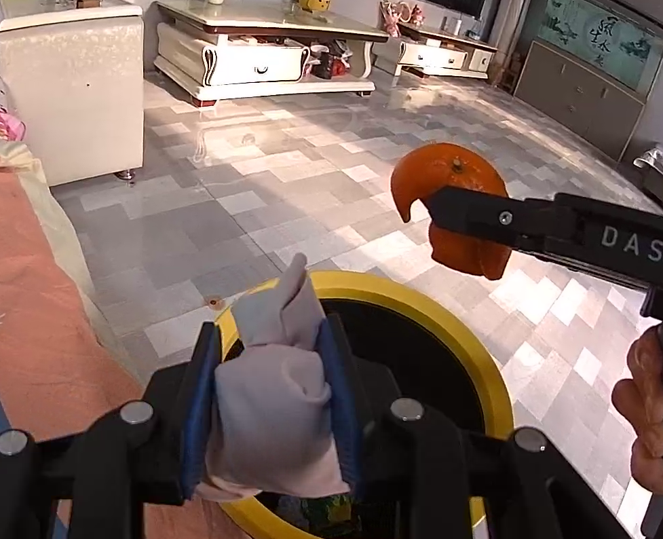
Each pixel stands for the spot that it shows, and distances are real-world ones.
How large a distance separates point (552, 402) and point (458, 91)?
330.8cm

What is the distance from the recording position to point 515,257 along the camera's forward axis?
1.612 metres

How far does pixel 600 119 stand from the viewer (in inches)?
143.96

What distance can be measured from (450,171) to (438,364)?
0.269m

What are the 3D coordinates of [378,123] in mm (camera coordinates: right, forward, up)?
(287, 2309, 831)

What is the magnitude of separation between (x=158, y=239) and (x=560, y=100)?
14.828ft

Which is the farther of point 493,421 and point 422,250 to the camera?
point 422,250

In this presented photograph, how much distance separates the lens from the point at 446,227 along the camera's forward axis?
0.573ft

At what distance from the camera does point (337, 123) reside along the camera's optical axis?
2.143 metres

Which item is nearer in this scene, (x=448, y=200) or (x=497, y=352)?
(x=448, y=200)

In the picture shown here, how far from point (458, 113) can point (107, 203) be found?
105.41 inches

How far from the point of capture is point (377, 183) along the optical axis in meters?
1.744

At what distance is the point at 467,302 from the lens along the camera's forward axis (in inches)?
52.09

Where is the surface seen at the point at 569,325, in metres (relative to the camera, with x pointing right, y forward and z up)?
(0.903, 1.383, -0.225)

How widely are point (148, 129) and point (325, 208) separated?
0.863 m

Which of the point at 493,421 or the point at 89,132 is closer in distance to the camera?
the point at 493,421

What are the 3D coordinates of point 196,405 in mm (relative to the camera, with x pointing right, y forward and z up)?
(-27, 80, -29)

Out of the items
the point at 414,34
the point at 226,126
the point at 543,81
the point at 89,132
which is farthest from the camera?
the point at 543,81

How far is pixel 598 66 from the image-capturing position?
368.4cm

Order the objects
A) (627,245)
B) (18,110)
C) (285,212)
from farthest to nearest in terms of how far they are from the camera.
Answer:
(285,212) → (18,110) → (627,245)

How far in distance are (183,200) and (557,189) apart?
2267mm

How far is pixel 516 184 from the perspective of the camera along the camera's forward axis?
87.53 inches

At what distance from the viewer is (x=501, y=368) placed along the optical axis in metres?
1.148
